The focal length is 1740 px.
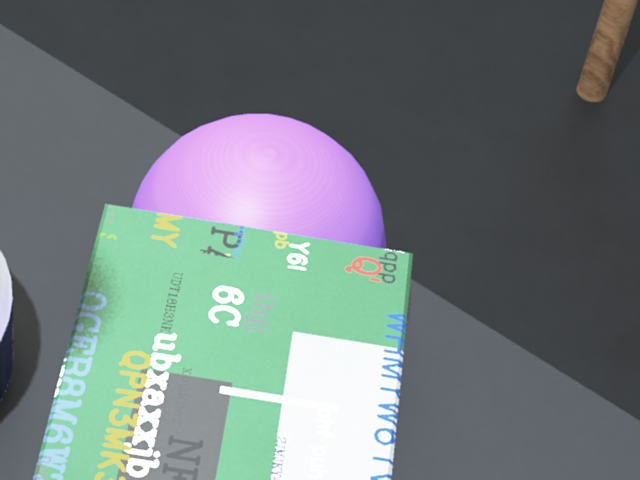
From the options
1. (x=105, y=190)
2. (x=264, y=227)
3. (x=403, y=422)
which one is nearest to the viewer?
(x=264, y=227)

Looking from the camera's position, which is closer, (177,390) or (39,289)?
(177,390)

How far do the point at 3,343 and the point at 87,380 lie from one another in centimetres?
17.1

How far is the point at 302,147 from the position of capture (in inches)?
18.69

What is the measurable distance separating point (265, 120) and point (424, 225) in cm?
100.6

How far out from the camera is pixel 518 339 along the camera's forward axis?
1.41 metres

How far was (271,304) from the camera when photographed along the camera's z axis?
0.33 meters

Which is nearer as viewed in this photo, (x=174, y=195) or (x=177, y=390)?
(x=177, y=390)

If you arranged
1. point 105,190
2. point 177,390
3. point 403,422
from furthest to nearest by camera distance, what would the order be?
1. point 105,190
2. point 403,422
3. point 177,390

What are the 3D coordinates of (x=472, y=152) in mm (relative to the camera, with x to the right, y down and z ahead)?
(136, -78, 1549)

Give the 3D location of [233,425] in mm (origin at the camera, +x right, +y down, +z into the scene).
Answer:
(-15, 33, 308)

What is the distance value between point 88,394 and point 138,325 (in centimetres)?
1.8

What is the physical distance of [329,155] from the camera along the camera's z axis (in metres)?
0.48

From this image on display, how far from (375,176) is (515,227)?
0.13 meters

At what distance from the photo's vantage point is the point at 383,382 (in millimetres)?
318

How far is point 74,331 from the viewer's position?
0.32 m

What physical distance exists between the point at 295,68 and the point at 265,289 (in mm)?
1276

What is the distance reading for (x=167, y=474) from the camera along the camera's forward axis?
29.9 cm

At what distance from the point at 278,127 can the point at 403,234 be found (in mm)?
997

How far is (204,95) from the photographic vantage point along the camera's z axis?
155.6 cm

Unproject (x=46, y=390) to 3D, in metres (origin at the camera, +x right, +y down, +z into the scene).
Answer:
(-0.079, 0.043, 0.500)

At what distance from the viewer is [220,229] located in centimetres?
33.8
